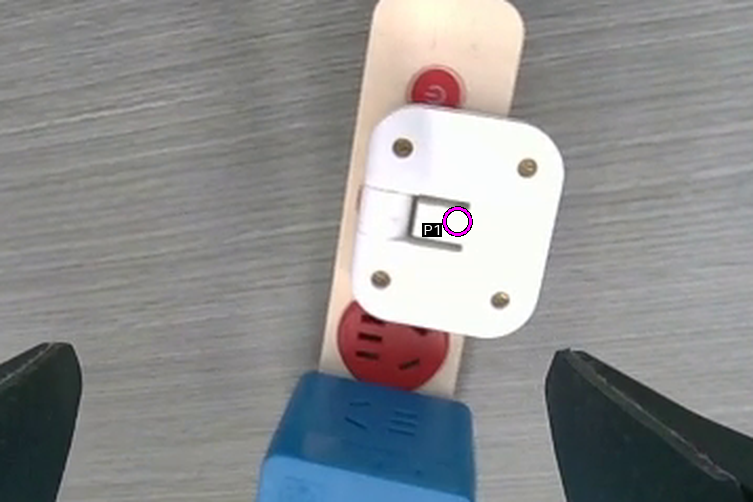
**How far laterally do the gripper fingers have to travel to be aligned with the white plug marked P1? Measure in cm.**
My estimate is 4.2 cm right.

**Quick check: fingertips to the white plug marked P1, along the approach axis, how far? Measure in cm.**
8.2 cm from the fingertips.

